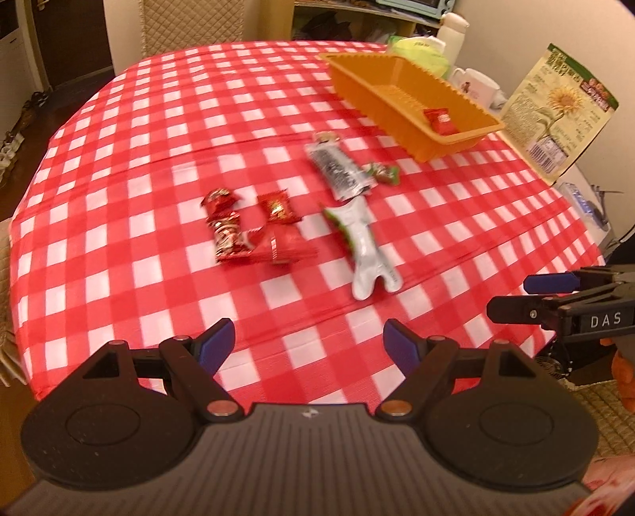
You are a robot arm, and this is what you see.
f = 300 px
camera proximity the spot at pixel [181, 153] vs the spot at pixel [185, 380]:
spot at pixel [185, 380]
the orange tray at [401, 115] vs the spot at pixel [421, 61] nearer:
orange tray at [401, 115]
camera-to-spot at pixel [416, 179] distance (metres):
0.361
